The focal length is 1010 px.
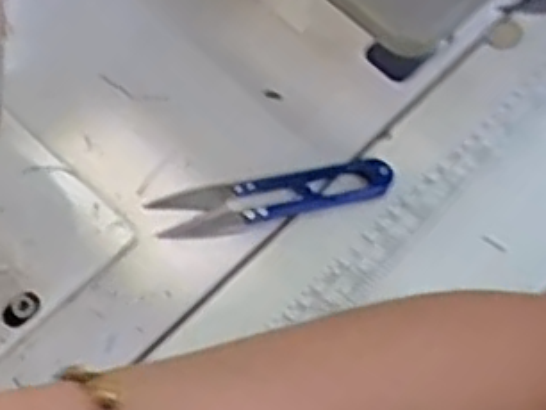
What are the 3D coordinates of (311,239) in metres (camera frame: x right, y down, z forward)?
(0.017, 0.016, 0.471)

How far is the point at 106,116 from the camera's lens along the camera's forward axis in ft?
1.612

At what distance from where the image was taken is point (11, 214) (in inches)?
17.25

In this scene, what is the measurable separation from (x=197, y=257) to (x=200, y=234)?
0.011 meters

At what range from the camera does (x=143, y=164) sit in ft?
1.575

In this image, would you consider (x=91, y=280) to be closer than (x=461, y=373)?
No

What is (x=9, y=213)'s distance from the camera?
0.438 metres

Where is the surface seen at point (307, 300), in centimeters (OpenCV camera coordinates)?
(1.6, 4.4, 46.0)

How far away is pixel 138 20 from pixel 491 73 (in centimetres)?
18.8

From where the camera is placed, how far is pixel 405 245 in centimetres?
48.3

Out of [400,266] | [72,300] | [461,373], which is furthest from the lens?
[400,266]

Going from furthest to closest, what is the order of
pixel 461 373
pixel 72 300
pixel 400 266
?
pixel 400 266, pixel 72 300, pixel 461 373

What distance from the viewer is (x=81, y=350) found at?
16.83 inches

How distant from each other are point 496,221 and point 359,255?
70 millimetres

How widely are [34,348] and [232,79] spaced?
18.1cm

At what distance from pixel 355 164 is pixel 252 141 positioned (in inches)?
2.08

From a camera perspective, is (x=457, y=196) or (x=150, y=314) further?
(x=457, y=196)

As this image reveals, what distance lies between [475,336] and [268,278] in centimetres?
12.9

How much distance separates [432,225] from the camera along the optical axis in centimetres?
48.8

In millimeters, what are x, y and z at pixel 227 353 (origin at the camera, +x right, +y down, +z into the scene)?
(-15, 48, 323)

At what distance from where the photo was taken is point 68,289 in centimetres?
43.1

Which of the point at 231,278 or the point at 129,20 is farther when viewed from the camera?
the point at 129,20

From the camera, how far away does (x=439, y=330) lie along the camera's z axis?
35.5cm
